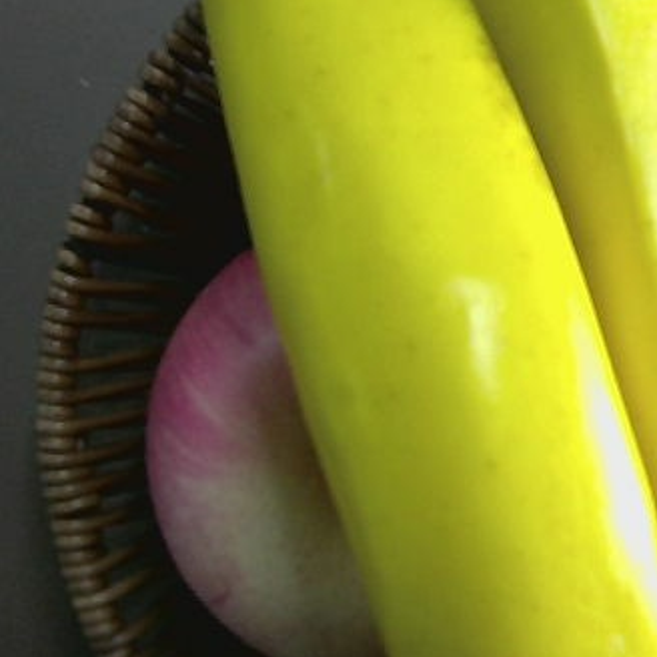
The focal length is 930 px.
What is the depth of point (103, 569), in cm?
17.9
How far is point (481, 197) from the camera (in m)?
0.110
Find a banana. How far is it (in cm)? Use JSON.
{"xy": [465, 415], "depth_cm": 10.5}
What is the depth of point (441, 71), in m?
0.115
